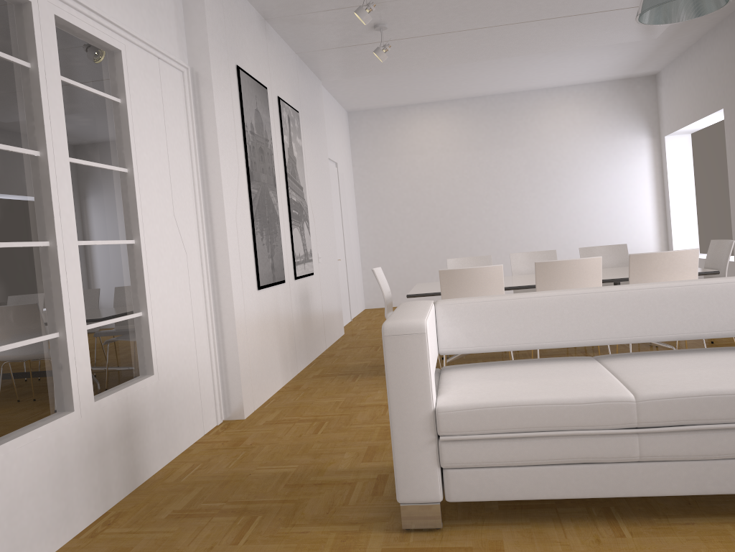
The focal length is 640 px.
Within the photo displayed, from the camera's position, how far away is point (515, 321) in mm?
3054

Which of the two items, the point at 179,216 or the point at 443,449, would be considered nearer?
the point at 443,449

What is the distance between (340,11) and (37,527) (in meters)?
4.87

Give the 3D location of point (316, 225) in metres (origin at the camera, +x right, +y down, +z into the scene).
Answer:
(-0.58, -0.43, 7.36)

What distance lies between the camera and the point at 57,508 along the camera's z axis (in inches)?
107

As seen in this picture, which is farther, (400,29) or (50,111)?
(400,29)

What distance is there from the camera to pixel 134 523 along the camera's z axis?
2.89 metres

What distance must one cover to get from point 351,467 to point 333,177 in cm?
642

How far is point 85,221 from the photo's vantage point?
3167mm

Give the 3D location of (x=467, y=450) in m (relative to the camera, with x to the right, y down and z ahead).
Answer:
(0.39, 0.73, 2.48)

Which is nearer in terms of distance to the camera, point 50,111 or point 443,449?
point 443,449

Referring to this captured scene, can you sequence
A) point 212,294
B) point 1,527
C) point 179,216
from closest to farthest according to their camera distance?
1. point 1,527
2. point 179,216
3. point 212,294

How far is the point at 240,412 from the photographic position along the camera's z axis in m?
4.54

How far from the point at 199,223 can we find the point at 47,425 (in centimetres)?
197

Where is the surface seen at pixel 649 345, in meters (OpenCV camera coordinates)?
(2.60, 0.76, 5.86)

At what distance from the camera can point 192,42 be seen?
4.48 m

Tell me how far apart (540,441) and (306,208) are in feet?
15.7

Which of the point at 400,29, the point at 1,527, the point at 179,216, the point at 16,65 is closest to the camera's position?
the point at 1,527

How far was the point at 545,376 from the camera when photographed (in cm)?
276

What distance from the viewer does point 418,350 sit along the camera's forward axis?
250 centimetres

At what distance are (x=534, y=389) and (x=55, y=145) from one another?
2372 mm

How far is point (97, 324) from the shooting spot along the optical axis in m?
3.19

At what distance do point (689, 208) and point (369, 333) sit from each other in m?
5.84
